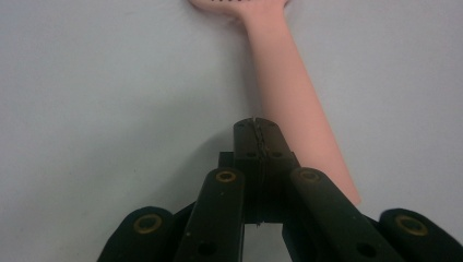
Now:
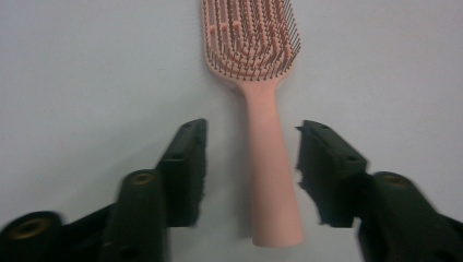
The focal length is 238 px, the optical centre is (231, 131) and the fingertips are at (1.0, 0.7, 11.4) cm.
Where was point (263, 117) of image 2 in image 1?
[271, 37]
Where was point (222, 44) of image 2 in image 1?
out of view
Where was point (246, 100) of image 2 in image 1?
[245, 25]
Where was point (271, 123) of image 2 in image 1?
[283, 42]
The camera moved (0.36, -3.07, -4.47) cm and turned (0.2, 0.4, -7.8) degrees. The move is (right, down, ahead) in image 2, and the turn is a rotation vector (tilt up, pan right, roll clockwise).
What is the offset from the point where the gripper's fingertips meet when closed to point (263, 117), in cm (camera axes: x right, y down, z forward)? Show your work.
In image 1: (271, 37)
Lens distortion: small
Without the rotation = (271, 37) rotated by (-0.2, -0.4, 7.8) degrees = (282, 44)
Disparity in y = 44 - 117 = -73 px
Pixels from centre = 44 - 131 = -87 px
Depth = (focal length * move down - pixels from centre * move ahead) / disparity = (238 * (-3.07) - (-87) * (-4.47)) / (-73) = (-730.66 - 388.89) / (-73) = -1119.55 / (-73) = 15.3 cm
Right of the camera = (x - centre x) * depth / focal length = (263 - 231) * 15.3 / 238 = 2.1 cm
Down from the camera = (y - centre y) * depth / focal length = (117 - 131) * 15.3 / 238 = -0.9 cm
Offset = (right, down, depth) - fingertips = (2.1, -0.9, 15.3) - (1.0, 0.7, 11.4) = (1.1, -1.6, 3.9) cm
Would closing now pinch that exact spot? no
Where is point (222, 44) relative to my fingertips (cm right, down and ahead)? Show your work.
In image 1: out of view, so can't triangulate
Depth by eye: about 18.0 cm
Right of the camera = (x - centre x) * depth / focal length = (222 - 231) * 18.0 / 238 = -0.7 cm
Down from the camera = (y - centre y) * depth / focal length = (44 - 131) * 18.0 / 238 = -6.6 cm
Offset = (right, down, depth) - fingertips = (-0.7, -6.6, 18.0) - (1.0, 0.7, 11.4) = (-1.7, -7.3, 6.6) cm
Would closing now pinch that exact spot? no
